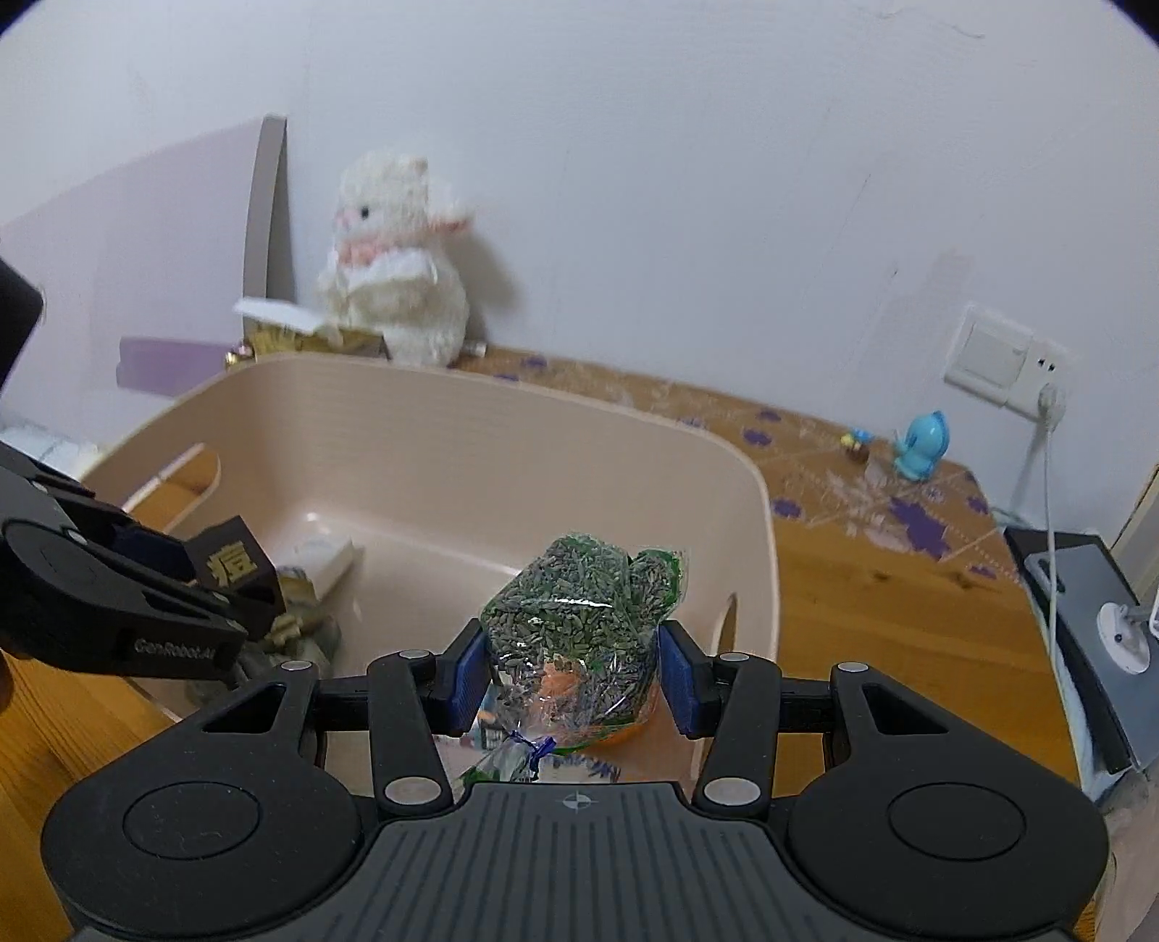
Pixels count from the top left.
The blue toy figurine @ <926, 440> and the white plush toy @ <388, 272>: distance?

Close to 20.4 inches.

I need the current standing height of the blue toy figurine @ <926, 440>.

Its top is 2.5 inches up.

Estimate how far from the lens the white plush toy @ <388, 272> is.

About 16.8 inches from the camera.

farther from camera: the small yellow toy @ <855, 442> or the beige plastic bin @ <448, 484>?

The farther one is the small yellow toy.

